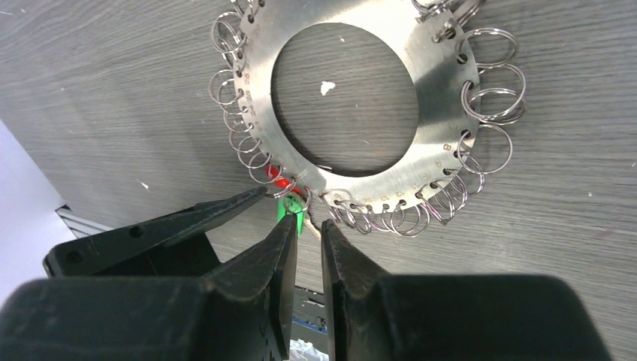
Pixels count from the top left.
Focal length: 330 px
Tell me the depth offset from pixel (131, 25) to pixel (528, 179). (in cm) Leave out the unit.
-7.7
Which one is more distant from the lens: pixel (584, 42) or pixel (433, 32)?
pixel (433, 32)
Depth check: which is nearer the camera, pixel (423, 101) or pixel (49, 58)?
pixel (423, 101)
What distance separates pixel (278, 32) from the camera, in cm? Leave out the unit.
17.3
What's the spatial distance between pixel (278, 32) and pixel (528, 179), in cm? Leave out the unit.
14.5
